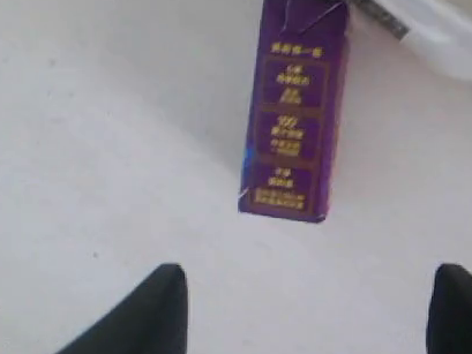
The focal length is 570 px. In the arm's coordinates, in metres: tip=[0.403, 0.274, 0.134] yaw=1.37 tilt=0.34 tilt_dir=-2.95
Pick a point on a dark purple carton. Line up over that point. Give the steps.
Dark purple carton: at (301, 50)
Going straight down, the gripper lands at: (348, 211)
Offset right in the image ≈ -0.016 m
Offset up in the image ≈ 0.065 m
Image right, in the arm's axes = (cos(yaw), sin(yaw)) = (cos(1.37), sin(1.37)) = (0.199, 0.980)
Image up, in the arm's axes = (-sin(yaw), cos(yaw)) = (-0.980, 0.199)
Move = offset right * image right + offset up * image up = -0.016 * (0.199, 0.980) + 0.065 * (-0.980, 0.199) = (-0.067, -0.003) m
Target = tip + move = (0.403, 0.274) + (-0.067, -0.003) = (0.336, 0.271) m
Distance to move = sqrt((-0.067)^2 + (-0.003)^2) = 0.067 m
Lined up before moving (within 0.02 m)? 0.067 >= 0.02, so no
